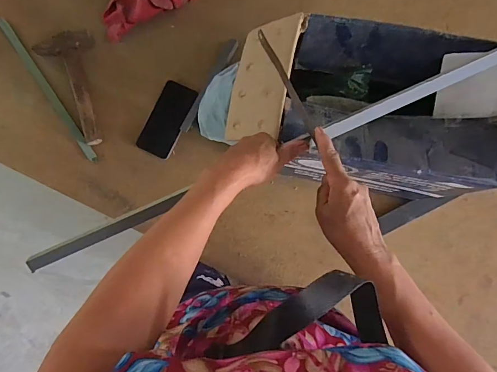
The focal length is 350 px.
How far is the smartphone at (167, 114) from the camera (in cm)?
73.5
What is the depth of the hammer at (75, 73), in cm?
73.0
